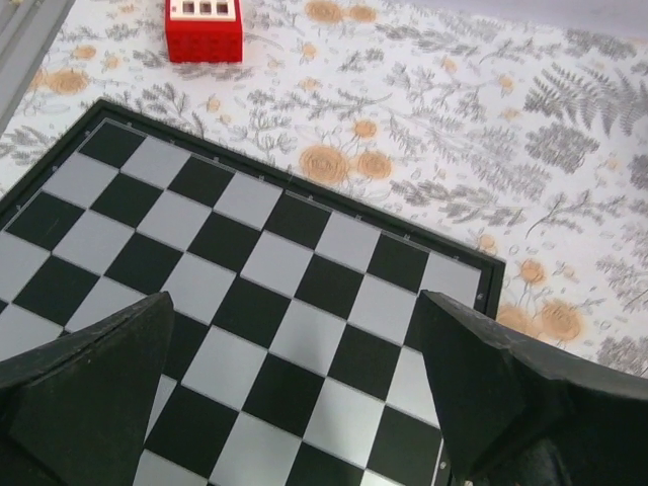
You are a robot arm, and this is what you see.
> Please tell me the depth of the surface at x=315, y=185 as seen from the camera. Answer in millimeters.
Roughly 307 millimeters
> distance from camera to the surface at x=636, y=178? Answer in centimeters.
Roughly 39.6 centimeters
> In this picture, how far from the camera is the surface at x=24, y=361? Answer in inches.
Roughly 3.2 inches
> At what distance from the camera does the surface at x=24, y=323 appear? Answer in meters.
Roughly 0.228 meters
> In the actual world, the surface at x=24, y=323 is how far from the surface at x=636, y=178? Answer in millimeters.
Roughly 481 millimeters
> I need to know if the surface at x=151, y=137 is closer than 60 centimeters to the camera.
Yes
